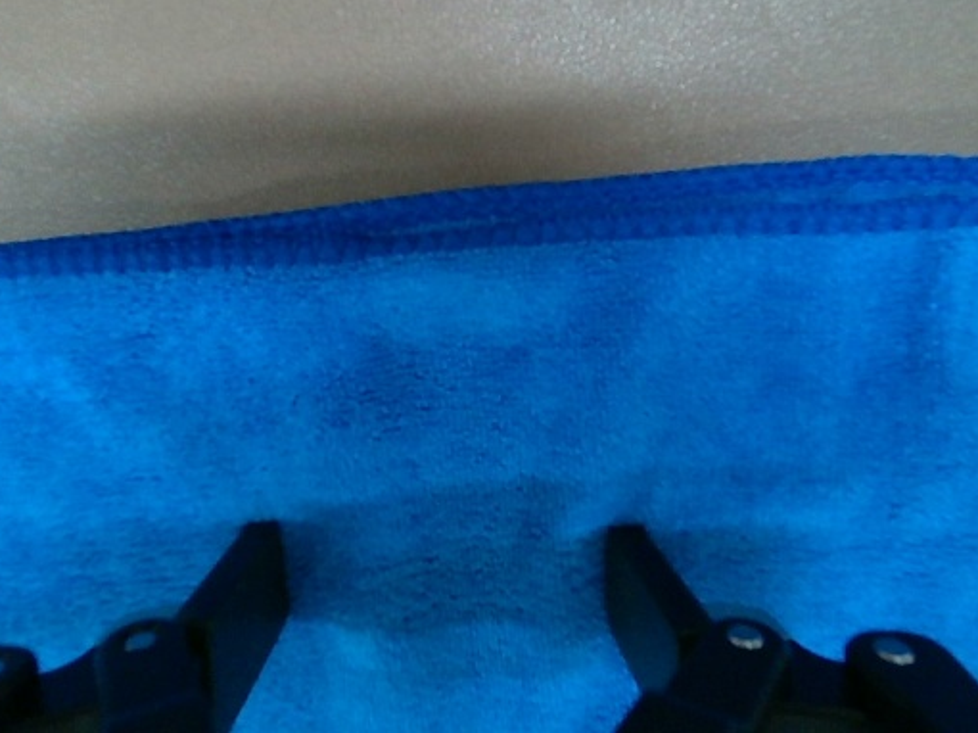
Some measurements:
Could you estimate how far the towel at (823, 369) is from the fingertips of the gripper? 0.09 metres.
